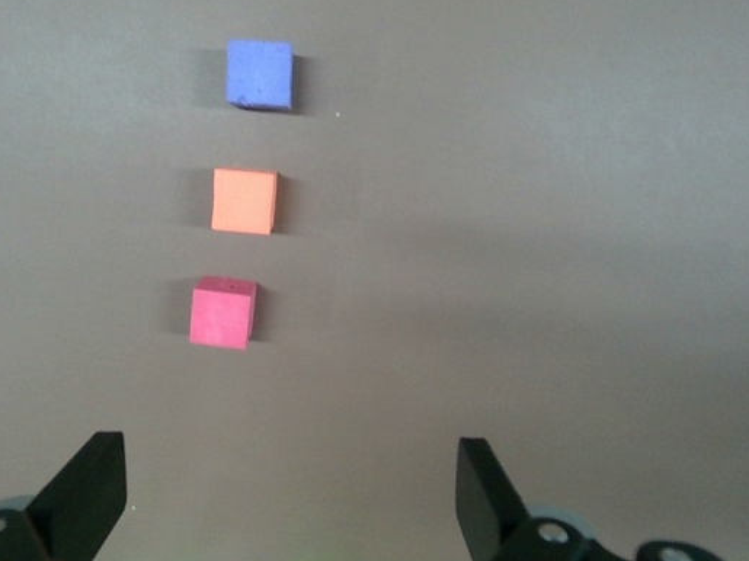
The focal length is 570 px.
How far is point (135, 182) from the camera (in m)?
0.617
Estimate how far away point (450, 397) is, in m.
0.673
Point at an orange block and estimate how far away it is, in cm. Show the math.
Position in the image: (243, 192)
Edges: (241, 231), (246, 170)
Apparent size = √((246 − 241)² + (231 − 170)²) = 61 px
Real size ≈ 6.1 cm
Depth = focal length × real size ÷ apparent size = 570 × 6.1 ÷ 61 = 57.0 cm
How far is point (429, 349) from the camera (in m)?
0.662
